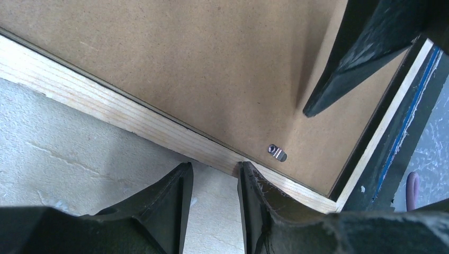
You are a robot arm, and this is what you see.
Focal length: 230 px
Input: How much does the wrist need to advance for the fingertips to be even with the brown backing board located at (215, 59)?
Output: 4 centimeters
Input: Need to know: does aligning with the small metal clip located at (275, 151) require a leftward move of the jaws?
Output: no
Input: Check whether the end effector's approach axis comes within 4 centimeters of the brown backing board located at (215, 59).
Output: no
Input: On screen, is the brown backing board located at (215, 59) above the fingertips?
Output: yes
